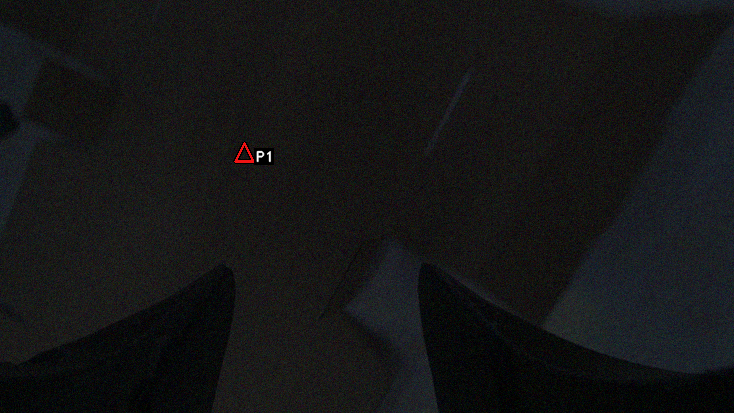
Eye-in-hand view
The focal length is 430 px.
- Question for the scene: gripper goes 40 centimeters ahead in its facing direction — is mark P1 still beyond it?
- No.
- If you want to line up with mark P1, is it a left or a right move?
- Left.
